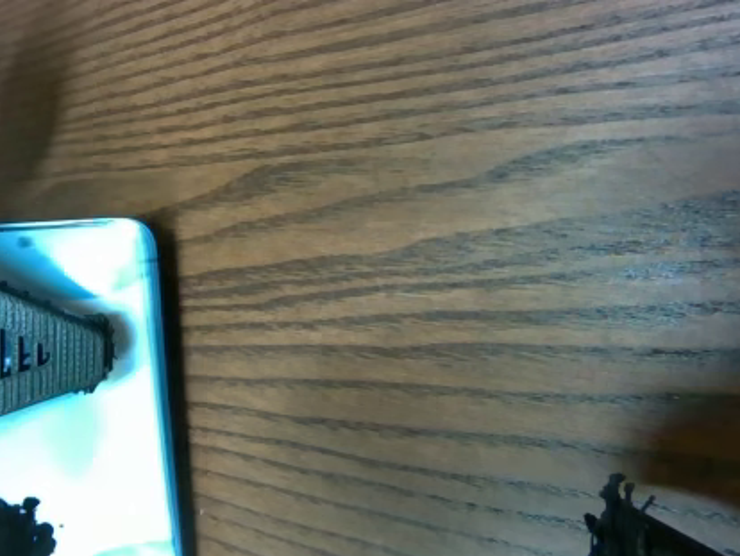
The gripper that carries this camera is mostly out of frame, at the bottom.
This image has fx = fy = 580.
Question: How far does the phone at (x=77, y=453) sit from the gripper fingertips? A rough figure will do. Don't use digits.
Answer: Twelve centimetres

